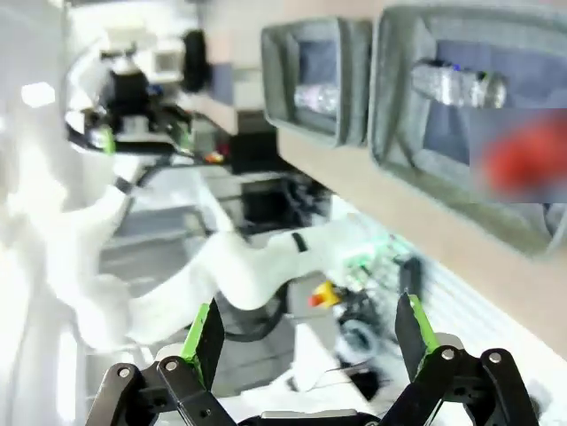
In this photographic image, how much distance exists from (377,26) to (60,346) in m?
3.376

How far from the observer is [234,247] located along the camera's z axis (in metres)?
0.710

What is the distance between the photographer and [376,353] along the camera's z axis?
0.829 metres

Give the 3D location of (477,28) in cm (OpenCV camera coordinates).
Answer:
(22.6, -22.2, 28.3)

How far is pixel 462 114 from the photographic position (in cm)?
34.5

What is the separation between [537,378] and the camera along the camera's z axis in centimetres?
39.4

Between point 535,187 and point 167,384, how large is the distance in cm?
35.3

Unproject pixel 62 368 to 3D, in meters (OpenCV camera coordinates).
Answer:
(-2.035, 1.365, 2.275)

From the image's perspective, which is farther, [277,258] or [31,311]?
[31,311]

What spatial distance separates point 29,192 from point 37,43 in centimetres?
198.3

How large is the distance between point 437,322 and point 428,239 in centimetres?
29.7

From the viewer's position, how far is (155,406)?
0.329ft

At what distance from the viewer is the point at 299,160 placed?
787 millimetres

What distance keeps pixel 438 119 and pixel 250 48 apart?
137.5cm

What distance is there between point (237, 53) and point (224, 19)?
0.419 meters

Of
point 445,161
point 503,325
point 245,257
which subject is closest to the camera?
point 445,161

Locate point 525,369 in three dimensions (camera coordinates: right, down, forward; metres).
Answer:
(0.435, 0.267, 0.420)

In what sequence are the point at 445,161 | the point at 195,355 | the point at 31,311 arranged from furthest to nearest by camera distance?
the point at 31,311
the point at 445,161
the point at 195,355

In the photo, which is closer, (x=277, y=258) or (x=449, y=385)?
(x=449, y=385)

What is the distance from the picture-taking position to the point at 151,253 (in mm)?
4119

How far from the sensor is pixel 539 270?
0.284m

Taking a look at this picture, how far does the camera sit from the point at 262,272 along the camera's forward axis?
2.234ft

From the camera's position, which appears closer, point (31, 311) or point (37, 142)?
point (31, 311)
